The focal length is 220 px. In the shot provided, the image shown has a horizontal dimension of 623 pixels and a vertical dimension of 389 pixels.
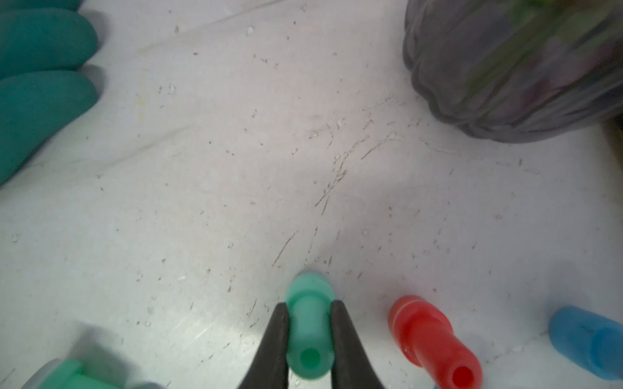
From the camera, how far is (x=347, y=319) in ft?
0.267

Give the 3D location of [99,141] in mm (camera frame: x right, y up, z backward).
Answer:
(-114, 25, -119)

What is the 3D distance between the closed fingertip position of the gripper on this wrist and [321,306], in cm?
1.3

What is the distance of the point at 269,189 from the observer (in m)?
0.119

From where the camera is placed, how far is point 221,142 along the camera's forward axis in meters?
0.120

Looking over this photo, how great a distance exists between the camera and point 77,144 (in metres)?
0.118

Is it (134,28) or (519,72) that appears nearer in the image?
(519,72)

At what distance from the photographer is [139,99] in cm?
12.0

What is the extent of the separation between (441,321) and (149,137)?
0.557 feet

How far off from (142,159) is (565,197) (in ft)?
0.770

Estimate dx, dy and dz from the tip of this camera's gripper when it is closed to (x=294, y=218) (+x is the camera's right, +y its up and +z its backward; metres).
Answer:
(-0.008, 0.036, -0.023)

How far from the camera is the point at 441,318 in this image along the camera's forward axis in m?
0.100

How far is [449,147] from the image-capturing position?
122 millimetres

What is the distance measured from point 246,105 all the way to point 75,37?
0.293 ft

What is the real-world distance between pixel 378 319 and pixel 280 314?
62 millimetres

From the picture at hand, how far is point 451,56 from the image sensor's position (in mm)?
94

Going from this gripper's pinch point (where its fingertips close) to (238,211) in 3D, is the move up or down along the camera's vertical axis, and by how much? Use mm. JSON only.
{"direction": "up", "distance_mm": 40}

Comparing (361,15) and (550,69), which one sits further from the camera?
(361,15)

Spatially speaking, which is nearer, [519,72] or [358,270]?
[519,72]

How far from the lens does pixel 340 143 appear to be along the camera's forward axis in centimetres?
12.1

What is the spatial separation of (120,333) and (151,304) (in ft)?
0.067

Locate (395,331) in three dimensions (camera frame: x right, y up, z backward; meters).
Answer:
(0.043, -0.066, -0.108)

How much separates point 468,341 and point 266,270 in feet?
0.375

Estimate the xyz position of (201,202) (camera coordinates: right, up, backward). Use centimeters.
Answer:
(-5.8, -0.6, -11.8)

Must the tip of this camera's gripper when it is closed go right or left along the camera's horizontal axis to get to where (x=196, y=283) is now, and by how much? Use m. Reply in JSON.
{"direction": "left", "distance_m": 0.060}
